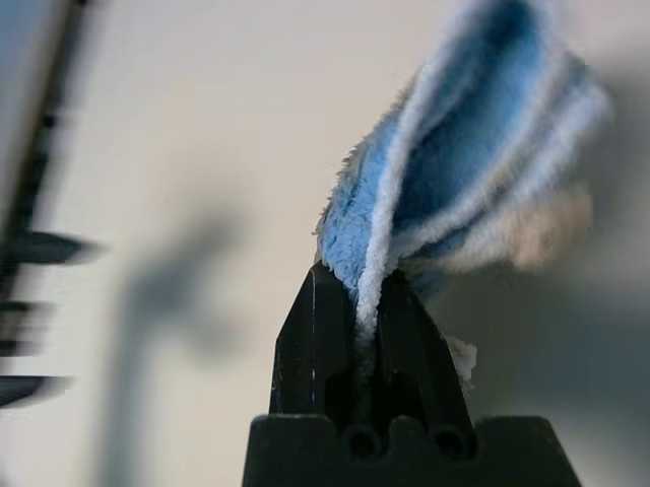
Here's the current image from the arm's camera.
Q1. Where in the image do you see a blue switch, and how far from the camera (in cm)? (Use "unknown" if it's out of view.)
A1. unknown

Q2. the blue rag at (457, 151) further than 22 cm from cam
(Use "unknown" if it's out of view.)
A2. No.

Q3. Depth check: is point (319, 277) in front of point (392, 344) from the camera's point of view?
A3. No.

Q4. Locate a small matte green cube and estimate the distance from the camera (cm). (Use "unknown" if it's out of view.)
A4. unknown

